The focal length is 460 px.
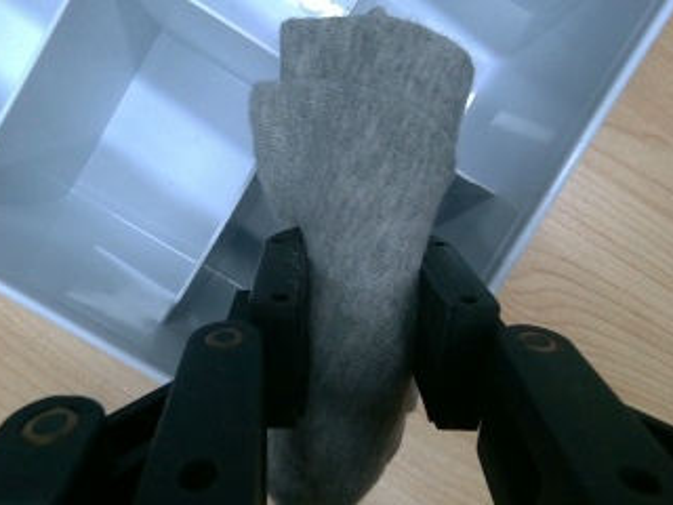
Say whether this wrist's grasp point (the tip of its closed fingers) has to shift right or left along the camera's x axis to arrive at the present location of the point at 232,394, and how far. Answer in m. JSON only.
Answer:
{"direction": "left", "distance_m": 0.017}

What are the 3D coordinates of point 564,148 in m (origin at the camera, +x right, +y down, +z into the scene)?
(0.053, -0.024, 0.108)

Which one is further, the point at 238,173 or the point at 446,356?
the point at 238,173

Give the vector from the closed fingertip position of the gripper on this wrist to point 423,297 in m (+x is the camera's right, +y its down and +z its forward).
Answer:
(0.012, 0.002, -0.026)

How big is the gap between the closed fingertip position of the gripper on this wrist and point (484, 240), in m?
0.036

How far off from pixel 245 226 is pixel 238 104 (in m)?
0.046

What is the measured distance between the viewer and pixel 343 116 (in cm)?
8.5

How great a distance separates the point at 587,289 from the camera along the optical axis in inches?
7.55

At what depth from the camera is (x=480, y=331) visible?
0.246ft

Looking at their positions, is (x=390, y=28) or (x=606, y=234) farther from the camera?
(x=606, y=234)

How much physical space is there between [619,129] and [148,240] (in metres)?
0.189

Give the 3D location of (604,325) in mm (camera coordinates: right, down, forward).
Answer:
(111, 30, 194)

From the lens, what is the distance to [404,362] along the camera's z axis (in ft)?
0.290

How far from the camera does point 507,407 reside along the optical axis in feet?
0.216

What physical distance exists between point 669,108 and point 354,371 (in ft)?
0.603

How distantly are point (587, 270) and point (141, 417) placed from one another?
182 mm

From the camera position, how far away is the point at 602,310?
19.3 cm

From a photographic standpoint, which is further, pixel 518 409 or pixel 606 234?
pixel 606 234

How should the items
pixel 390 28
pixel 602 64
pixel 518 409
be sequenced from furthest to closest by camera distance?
1. pixel 602 64
2. pixel 390 28
3. pixel 518 409

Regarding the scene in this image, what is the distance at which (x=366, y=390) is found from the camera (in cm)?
8.5

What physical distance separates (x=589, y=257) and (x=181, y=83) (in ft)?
0.574

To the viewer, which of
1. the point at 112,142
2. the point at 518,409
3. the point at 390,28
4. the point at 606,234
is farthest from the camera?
the point at 606,234

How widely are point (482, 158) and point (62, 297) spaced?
13.0 cm

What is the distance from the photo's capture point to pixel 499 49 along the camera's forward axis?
176 mm

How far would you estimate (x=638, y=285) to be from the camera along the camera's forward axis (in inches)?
7.63

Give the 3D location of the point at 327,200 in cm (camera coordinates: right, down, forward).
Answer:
(-0.2, -1.0, 8.7)

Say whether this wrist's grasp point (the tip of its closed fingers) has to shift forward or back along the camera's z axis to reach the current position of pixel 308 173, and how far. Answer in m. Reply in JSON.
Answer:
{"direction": "back", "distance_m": 0.022}
